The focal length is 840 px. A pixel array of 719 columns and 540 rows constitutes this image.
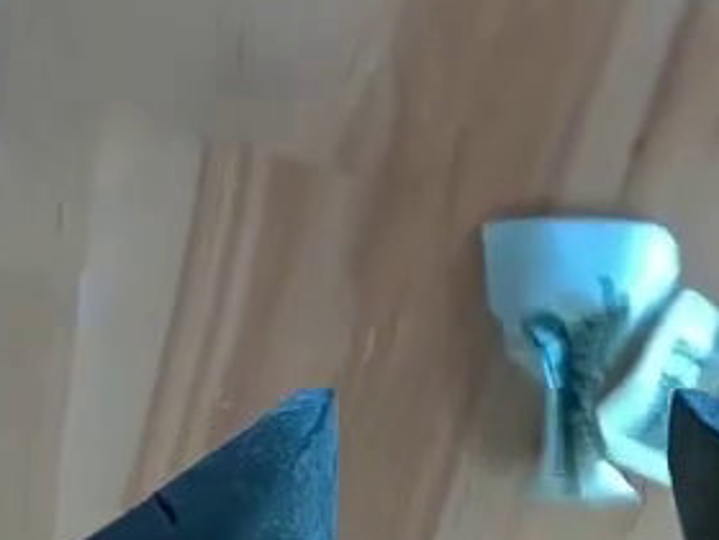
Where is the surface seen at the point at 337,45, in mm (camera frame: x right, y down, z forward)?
(-3, -37, 138)

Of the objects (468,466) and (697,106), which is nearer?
(697,106)

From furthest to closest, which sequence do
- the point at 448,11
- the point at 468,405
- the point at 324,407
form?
the point at 468,405, the point at 448,11, the point at 324,407

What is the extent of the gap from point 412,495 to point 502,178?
67 millimetres

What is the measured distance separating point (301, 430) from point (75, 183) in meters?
0.08

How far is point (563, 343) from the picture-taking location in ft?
0.49

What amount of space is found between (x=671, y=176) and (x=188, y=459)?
0.347ft

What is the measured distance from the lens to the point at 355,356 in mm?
158

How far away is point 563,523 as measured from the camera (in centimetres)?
16.8

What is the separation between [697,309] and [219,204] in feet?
0.29

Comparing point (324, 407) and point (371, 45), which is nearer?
point (324, 407)

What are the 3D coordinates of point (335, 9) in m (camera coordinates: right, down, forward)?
(-0.004, -0.042, 0.136)

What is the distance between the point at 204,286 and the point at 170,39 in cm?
4.3

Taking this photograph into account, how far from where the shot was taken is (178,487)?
7.9 cm

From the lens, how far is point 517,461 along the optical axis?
0.536ft

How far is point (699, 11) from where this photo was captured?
0.13 m

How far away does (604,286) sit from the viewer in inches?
5.73

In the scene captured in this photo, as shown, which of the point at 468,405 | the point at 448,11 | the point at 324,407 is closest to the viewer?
the point at 324,407

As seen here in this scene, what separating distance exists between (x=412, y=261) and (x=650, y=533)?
7.7cm

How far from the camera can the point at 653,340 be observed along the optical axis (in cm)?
14.6

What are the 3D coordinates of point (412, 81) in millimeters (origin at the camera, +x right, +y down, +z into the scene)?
(9, -31, 139)

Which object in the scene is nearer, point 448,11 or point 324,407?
point 324,407

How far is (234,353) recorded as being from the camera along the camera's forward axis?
159 millimetres
